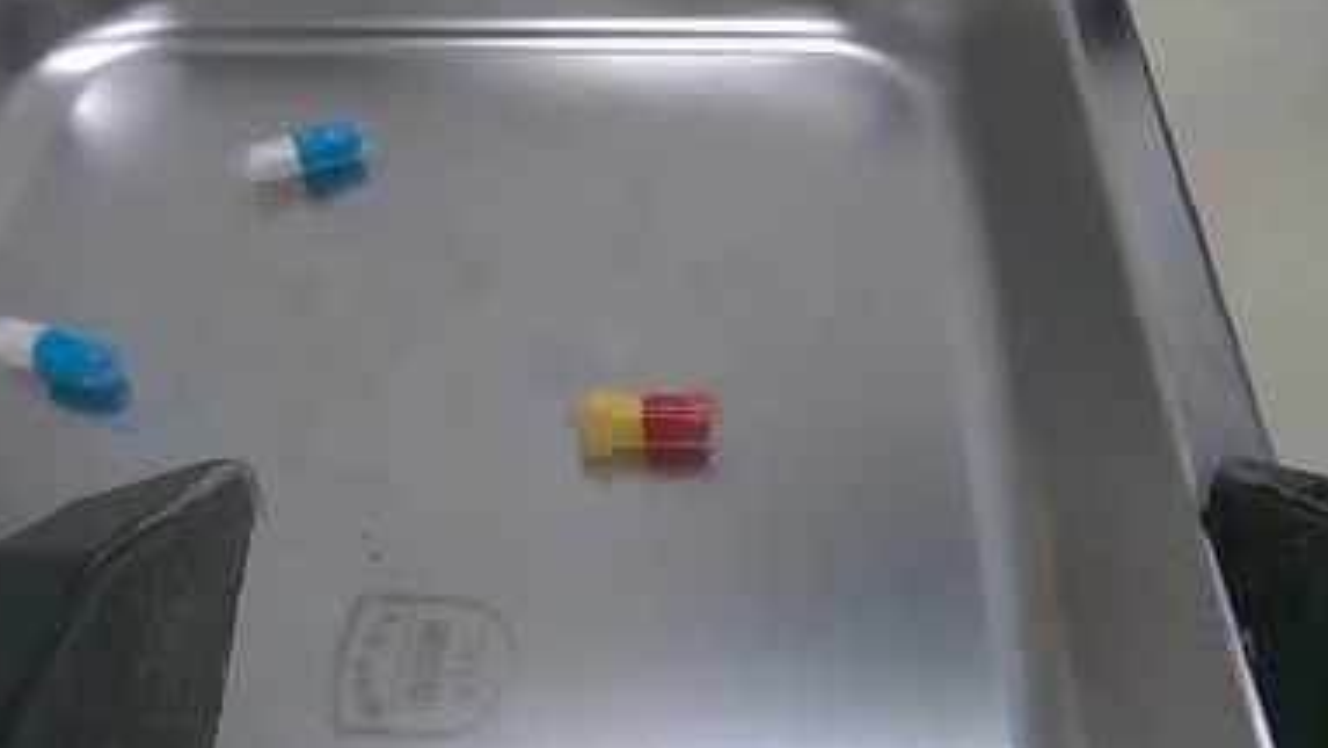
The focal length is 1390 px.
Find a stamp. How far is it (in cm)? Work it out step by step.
Location: (411, 659)
Opposite edges: (338, 666), (509, 666)
Size in pixels = 509 - 338 = 171 px
Real size: about 2.1 cm
Distance from the camera = focal length * real size / size in pixels = 1390 * 2.1 / 171 = 17.1 cm
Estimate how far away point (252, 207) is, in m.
0.230
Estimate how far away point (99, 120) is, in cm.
24.7
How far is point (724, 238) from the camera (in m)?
0.220
